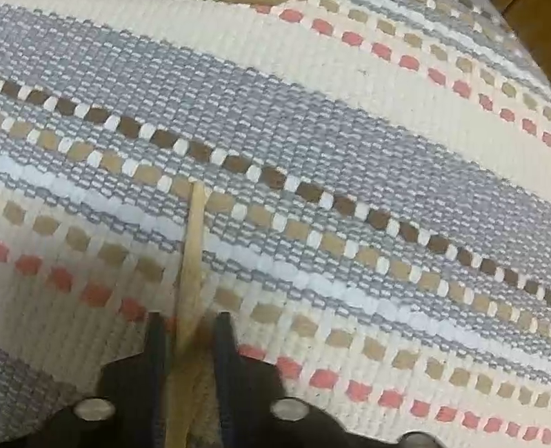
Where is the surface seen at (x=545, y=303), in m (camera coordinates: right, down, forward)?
(0.118, 0.033, 0.154)

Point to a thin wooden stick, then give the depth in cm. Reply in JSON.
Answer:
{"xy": [193, 248], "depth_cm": 13.2}

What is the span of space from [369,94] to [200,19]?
0.235 ft

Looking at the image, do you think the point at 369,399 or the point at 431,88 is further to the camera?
the point at 431,88

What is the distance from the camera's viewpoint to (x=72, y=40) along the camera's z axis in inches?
5.56

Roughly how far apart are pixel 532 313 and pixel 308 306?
0.101 metres

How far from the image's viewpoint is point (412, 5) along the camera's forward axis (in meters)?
0.171

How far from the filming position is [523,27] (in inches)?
13.42

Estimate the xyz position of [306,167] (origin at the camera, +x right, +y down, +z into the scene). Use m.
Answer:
(0.011, -0.019, 0.146)

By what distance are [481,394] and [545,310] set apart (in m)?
0.047

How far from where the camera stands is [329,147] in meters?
0.149

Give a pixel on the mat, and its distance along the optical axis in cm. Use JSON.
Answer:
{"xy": [331, 123], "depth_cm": 15.1}

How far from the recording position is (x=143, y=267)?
12.9cm

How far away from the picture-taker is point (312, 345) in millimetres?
134

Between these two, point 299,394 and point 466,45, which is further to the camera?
point 466,45

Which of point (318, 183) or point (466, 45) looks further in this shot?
point (466, 45)

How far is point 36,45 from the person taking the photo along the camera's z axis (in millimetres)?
138

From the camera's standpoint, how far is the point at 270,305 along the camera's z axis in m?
0.134

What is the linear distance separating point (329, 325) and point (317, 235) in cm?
3.0
